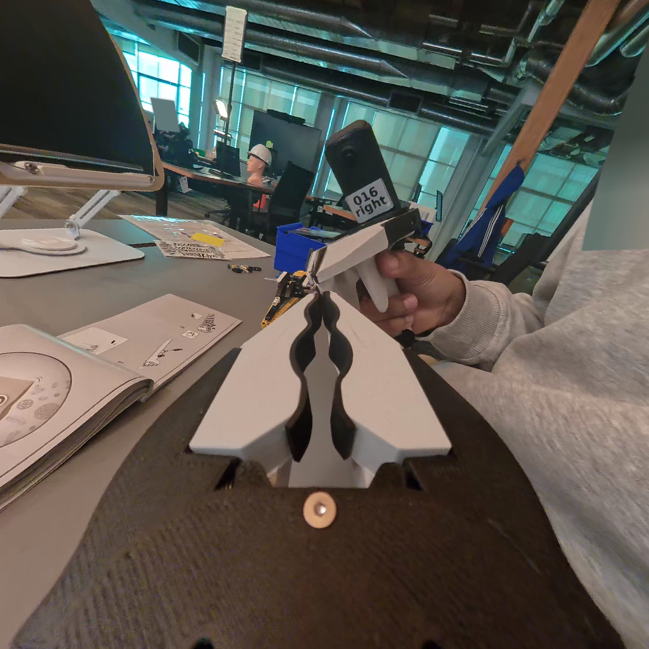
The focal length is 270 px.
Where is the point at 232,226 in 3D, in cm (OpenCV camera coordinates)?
(-108.3, -114.7, 320.3)

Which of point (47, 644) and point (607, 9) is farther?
point (607, 9)

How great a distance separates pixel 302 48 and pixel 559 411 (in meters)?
6.526

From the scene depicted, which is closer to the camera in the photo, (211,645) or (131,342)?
(211,645)

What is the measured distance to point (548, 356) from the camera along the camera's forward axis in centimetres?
22.9

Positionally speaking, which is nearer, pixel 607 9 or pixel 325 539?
pixel 325 539

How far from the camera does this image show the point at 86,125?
1.236ft

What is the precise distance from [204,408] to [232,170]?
4.113 m

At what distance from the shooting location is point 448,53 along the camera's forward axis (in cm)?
350.9

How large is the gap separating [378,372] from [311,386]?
0.879 feet

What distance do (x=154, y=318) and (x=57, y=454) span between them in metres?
0.207

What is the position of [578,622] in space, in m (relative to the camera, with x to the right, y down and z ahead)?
(0.038, 0.045, 0.041)

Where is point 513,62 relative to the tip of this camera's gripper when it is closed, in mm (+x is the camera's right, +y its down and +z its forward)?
(2341, -3226, 3217)

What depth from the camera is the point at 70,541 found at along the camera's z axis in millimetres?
159

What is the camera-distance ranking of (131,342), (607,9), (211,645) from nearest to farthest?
(211,645) → (131,342) → (607,9)

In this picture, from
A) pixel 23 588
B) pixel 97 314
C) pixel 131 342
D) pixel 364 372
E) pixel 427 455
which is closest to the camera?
pixel 427 455

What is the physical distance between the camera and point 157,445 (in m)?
0.065

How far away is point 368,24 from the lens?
3745mm

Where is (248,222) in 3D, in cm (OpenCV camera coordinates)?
(-73.7, -98.8, 263.2)

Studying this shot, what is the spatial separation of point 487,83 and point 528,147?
2.815 meters

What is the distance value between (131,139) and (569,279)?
0.632 metres

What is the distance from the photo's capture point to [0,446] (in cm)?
17.7

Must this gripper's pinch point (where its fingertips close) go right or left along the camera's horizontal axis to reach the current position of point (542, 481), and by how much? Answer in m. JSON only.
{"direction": "right", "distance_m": 0.129}

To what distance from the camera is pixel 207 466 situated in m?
0.061

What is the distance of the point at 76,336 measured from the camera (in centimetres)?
29.3

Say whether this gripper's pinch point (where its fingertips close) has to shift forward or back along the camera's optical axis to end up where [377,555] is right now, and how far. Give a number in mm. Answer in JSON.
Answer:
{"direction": "back", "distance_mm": 108}

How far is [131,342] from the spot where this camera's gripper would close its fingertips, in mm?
275
